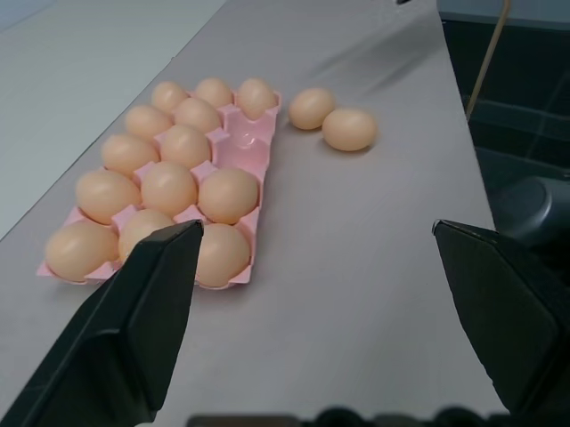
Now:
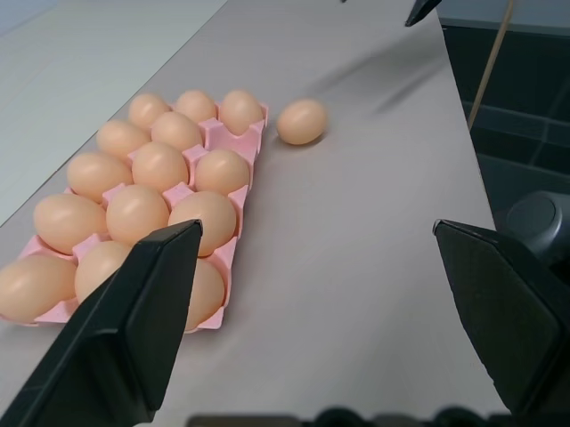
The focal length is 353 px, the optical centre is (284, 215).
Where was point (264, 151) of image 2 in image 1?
[279, 134]
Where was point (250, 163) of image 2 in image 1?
[267, 144]
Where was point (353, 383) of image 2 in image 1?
[364, 331]
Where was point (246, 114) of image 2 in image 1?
[261, 100]
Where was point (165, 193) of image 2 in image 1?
[192, 170]
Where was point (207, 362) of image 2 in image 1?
[234, 315]
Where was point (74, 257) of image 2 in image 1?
[113, 226]
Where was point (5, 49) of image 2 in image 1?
[20, 40]
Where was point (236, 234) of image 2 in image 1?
[258, 205]
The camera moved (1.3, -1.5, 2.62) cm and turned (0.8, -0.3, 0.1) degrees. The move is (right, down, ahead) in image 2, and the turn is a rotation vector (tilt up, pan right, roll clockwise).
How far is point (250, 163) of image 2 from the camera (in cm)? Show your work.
In image 1: (267, 144)
Lens distortion: small
Corrected for the turn = (267, 144) rotated by (-0.8, 0.3, -0.1) degrees = (269, 149)
Parallax in x = 269 - 250 = 19 px
Pixels from centre = 269 - 284 = -15 px
Depth = (focal length × move right - pixels from centre × move ahead) / parallax = (353 × 1.3 - (-15) × 2.62) / 19 = (458.9 - (-39.3)) / 19 = 498.2 / 19 = 26.2 cm
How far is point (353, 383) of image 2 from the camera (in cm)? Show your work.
In image 1: (364, 331)
Lens distortion: small
Corrected for the turn = (364, 331) rotated by (-0.8, 0.3, -0.1) degrees = (367, 336)
Parallax in y = 336 - 383 = -47 px
Pixels from centre = 336 - 215 = 121 px
Depth = (focal length × move down - pixels from centre × move ahead) / parallax = (353 × (-1.5) - 121 × 2.62) / (-47) = (-529.5 - 317.02) / (-47) = -846.52 / (-47) = 18.0 cm
